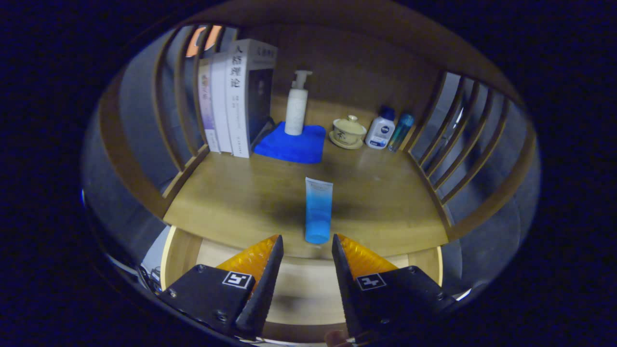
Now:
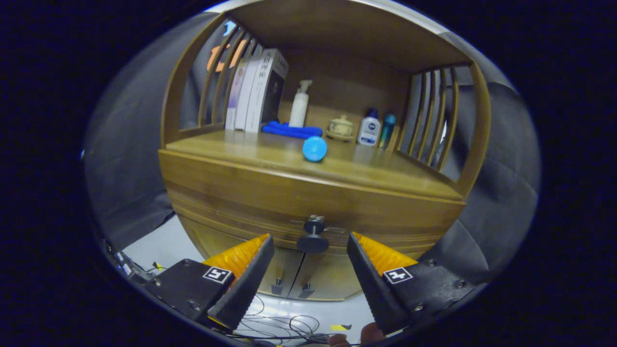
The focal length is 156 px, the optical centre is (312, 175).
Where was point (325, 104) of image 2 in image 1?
[329, 100]
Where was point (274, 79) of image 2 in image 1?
[257, 79]
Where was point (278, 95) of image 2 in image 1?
[266, 95]
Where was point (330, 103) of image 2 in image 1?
[335, 97]
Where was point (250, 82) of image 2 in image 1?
[222, 96]
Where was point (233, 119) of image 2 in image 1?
[215, 142]
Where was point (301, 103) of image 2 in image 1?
[299, 103]
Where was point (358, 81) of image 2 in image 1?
[374, 68]
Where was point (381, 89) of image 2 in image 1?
[401, 81]
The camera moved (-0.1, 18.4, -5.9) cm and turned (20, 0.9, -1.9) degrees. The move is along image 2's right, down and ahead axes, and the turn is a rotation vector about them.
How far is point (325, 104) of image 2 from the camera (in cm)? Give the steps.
In image 1: (329, 100)
Lens distortion: too large to triangulate
Estimated depth ≈ 47.1 cm
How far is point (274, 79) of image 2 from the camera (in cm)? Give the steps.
In image 1: (257, 79)
Lens distortion: too large to triangulate
Estimated depth ≈ 32.3 cm
